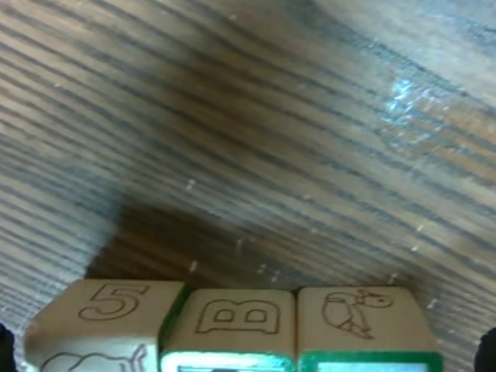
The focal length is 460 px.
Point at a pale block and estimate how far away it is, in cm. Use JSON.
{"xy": [94, 334], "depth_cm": 9.7}
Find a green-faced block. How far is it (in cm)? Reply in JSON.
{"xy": [369, 358], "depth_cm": 9.3}
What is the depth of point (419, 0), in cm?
10.9
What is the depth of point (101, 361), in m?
0.095
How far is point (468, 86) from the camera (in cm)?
11.2
